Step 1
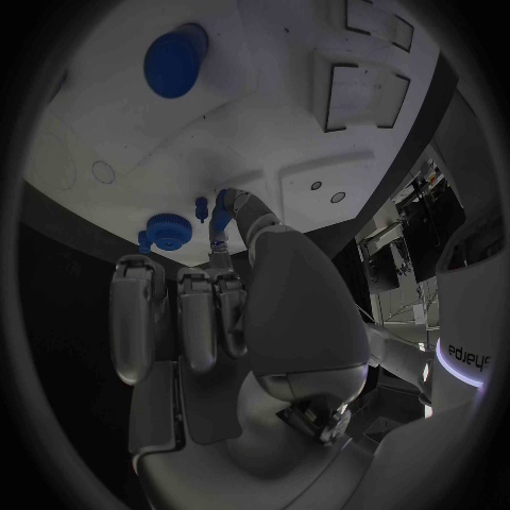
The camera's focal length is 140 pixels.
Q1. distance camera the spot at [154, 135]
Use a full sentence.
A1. The distance from the camera to the spot at [154, 135] is 70 millimetres.

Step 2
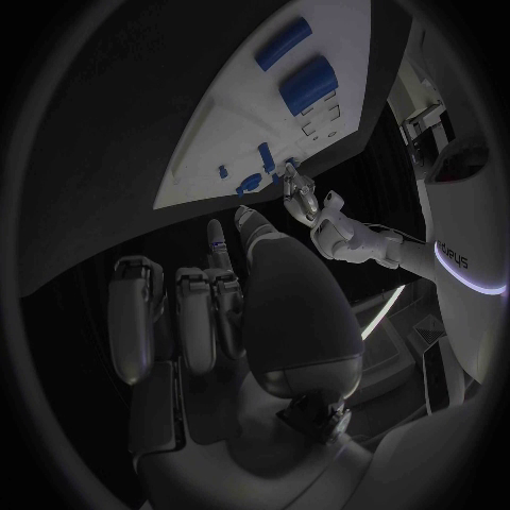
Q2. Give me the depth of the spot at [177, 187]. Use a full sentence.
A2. The spot at [177, 187] sits 221 millimetres from the camera.

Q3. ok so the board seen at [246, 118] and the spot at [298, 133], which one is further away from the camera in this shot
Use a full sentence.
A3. Of the board seen at [246, 118] and the spot at [298, 133], the one with the larger depth is the spot at [298, 133].

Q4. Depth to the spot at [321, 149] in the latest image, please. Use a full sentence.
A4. The spot at [321, 149] in the latest image sits 308 millimetres from the camera.

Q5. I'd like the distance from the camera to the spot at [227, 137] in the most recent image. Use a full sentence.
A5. Looking through the camera, the spot at [227, 137] in the most recent image is about 151 millimetres away.

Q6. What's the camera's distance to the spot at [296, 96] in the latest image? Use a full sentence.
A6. From the lens, the spot at [296, 96] in the latest image is about 99 millimetres away.

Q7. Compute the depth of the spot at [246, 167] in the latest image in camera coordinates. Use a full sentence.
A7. The spot at [246, 167] in the latest image lies at roughly 265 millimetres from the camera.

